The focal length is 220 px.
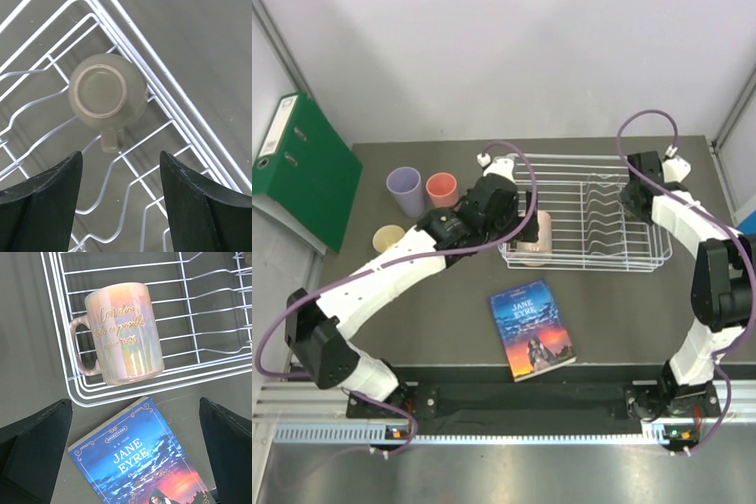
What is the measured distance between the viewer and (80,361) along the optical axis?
332mm

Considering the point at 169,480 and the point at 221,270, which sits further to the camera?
the point at 221,270

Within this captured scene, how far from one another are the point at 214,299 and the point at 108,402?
0.265 meters

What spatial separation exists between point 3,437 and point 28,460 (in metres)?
0.015

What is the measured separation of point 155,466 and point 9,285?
352 millimetres

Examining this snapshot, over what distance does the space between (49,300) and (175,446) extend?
30.0 centimetres

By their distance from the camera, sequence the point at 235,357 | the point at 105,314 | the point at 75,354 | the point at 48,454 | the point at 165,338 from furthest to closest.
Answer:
the point at 235,357, the point at 165,338, the point at 75,354, the point at 105,314, the point at 48,454

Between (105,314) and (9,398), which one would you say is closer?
(105,314)

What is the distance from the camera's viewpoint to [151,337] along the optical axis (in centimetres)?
26.5

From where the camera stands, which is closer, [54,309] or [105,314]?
[105,314]

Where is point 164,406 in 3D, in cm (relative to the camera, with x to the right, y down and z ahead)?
(6.7, 4.8, 37.6)

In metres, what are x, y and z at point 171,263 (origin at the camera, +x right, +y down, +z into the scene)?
(0.078, -0.197, 0.373)

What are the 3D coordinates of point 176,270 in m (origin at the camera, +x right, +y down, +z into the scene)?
(0.087, -0.187, 0.377)

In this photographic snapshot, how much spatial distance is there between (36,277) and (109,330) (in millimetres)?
167

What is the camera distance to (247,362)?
407mm

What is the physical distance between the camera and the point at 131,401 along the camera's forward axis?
366 mm

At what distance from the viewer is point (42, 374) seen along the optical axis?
338mm

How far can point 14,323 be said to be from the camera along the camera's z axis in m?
0.328

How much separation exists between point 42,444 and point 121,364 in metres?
0.165

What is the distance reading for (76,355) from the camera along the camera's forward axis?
32.7 centimetres

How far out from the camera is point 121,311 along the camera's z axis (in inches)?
10.00

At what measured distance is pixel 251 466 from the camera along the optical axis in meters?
0.080

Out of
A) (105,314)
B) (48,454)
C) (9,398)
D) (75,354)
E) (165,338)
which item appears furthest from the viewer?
(165,338)
